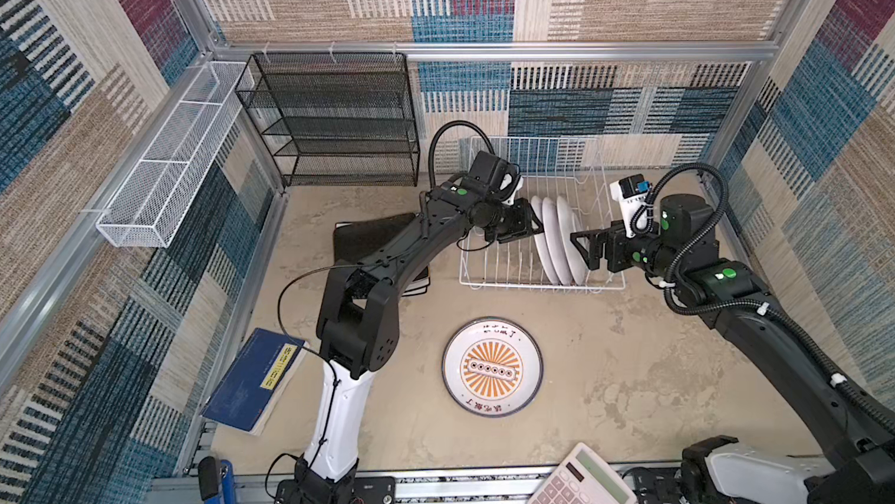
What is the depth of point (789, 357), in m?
0.475
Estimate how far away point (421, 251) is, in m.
0.610
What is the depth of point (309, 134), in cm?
115.1
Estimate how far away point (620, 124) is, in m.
1.152
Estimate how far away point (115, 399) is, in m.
0.704
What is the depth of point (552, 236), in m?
0.894
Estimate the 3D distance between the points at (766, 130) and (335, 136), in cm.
103.1
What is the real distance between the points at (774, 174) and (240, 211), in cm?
123.9
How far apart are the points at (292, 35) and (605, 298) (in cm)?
87.6
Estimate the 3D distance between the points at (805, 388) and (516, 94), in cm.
81.8
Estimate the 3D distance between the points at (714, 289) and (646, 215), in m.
0.166
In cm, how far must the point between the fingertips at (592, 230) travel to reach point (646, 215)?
12.7
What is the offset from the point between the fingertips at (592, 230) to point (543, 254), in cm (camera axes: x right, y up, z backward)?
-7.3, -5.0, -9.4
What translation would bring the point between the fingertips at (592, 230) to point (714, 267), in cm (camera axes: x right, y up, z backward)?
10.0, -4.1, 21.9
